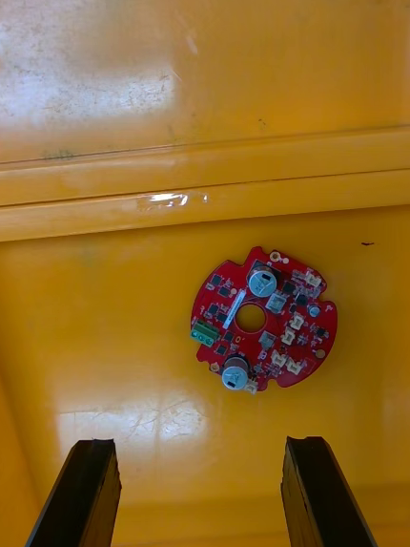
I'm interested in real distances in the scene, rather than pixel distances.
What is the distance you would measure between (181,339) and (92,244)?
0.279ft

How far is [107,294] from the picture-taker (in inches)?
9.57

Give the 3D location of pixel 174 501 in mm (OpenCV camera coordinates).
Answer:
(-24, 181, 295)

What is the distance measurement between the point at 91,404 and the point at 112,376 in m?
0.029

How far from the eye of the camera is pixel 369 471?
28.7cm

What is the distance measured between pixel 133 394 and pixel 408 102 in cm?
25.3

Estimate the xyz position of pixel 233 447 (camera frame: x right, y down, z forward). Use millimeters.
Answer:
(21, 130, 279)

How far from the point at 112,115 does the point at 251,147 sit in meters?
0.098

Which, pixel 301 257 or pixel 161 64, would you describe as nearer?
pixel 161 64

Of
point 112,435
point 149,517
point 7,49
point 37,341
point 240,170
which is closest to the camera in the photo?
point 240,170

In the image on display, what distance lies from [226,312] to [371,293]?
0.314 feet

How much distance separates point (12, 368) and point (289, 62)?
0.262 metres

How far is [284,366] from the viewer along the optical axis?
0.240m

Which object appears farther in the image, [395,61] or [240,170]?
[395,61]

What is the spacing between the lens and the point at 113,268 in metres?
0.238

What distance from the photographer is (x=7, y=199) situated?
0.530 feet

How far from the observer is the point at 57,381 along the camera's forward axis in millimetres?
263

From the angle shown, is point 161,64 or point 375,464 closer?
point 161,64

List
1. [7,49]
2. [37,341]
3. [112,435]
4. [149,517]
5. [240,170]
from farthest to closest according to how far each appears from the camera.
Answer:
[149,517]
[112,435]
[37,341]
[7,49]
[240,170]

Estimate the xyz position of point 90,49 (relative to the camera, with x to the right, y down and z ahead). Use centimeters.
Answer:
(-6.3, -12.2, 20.2)

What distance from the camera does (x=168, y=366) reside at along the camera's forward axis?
0.259 metres

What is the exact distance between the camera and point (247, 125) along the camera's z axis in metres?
0.214

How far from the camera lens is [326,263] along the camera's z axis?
0.781 feet
